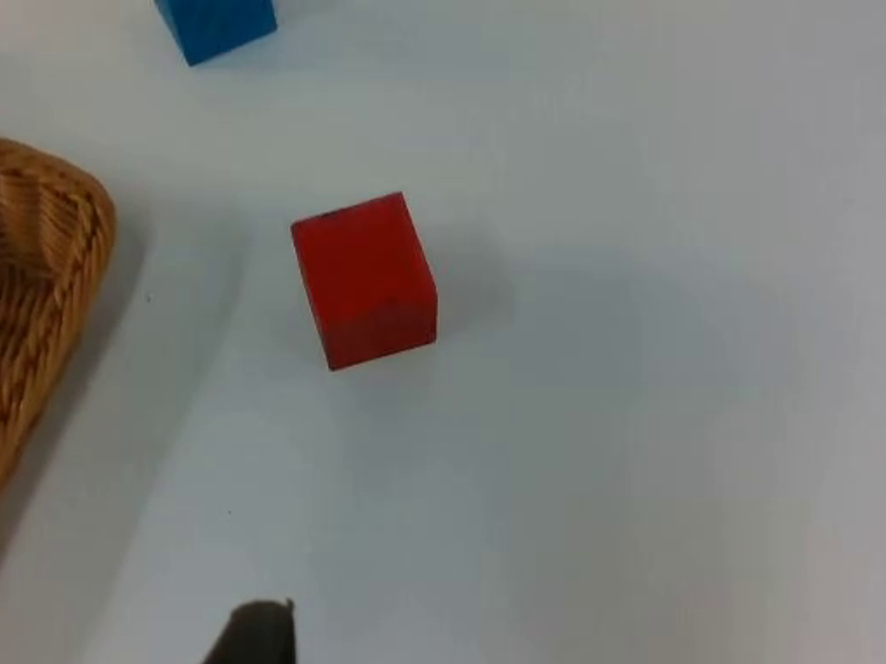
Q: Ignore everything else; how wide is the red cube located at [363, 263]?
A. 4.8cm
B. 2.8cm
C. 8.1cm
A: A. 4.8cm
Q: depth from camera for the red cube located at [363, 263]
A. 25.3cm
B. 42.0cm
A: B. 42.0cm
